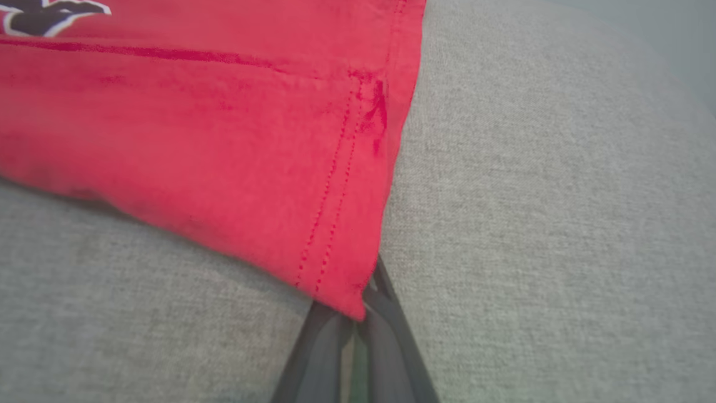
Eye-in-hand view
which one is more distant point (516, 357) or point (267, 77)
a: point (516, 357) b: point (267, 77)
b: point (267, 77)
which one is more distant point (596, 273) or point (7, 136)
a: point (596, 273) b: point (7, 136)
a: point (596, 273)
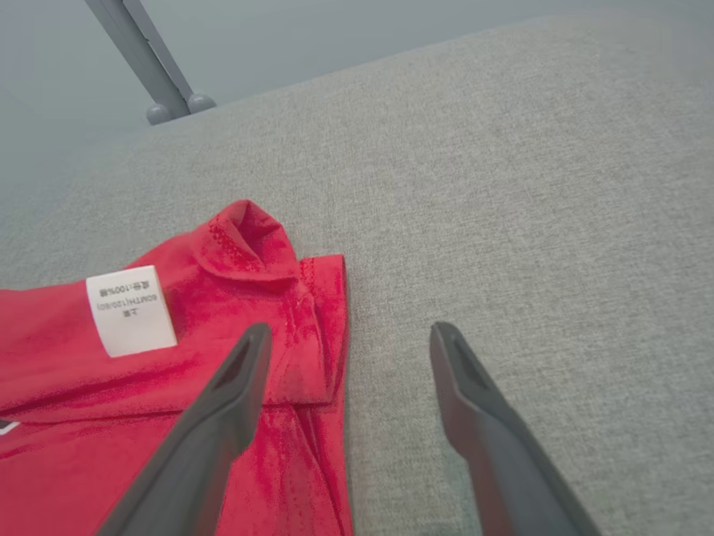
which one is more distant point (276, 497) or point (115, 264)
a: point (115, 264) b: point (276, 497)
a: point (115, 264)
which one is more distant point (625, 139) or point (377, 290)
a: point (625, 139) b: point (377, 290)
a: point (625, 139)
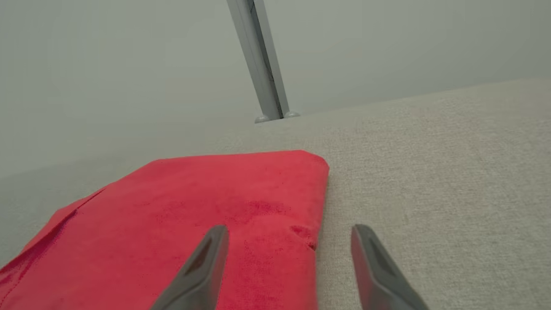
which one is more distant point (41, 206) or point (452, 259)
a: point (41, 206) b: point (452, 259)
a: point (41, 206)
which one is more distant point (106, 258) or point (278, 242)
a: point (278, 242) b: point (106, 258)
b: point (106, 258)
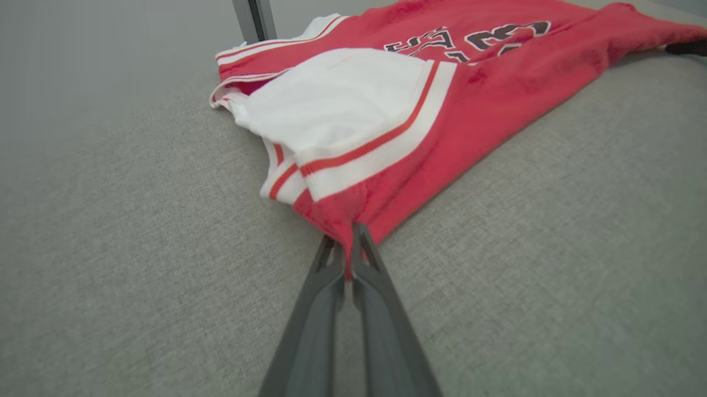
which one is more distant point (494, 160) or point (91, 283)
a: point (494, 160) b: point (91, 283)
a: point (494, 160)
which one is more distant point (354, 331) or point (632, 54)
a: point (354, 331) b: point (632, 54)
b: point (632, 54)
